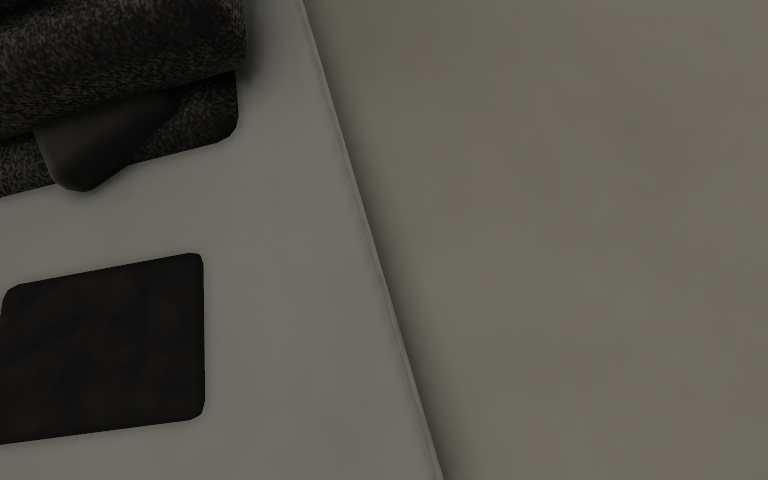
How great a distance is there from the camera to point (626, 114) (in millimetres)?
407

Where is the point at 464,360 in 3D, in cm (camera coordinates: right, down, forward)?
(9.0, 13.4, 36.9)

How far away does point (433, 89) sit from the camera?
1.482 feet

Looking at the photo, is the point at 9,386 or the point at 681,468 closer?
the point at 681,468

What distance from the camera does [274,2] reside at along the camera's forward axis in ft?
1.402

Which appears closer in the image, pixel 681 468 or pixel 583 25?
pixel 681 468

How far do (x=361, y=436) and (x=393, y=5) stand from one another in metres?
0.561

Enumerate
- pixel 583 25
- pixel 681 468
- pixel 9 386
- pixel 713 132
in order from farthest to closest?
pixel 583 25, pixel 713 132, pixel 9 386, pixel 681 468

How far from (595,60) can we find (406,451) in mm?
507

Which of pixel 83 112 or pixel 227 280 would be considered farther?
pixel 83 112

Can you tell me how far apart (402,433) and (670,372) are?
11.14 inches

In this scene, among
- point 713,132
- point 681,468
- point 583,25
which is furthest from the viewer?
point 583,25

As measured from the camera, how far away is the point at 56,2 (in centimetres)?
32.1

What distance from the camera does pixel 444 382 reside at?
367 millimetres

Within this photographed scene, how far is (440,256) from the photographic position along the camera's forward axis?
399 millimetres

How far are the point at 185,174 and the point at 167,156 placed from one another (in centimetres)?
3.7

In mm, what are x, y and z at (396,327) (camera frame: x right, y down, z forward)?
(13, 92, 347)

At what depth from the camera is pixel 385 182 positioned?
43.0 centimetres

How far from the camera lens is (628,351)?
34.9 cm

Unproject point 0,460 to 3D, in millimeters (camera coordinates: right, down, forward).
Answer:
(-392, 225, 339)

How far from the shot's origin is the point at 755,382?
32.8cm

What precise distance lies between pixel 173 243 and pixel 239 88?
200mm

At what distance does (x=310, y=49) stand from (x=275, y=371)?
375mm
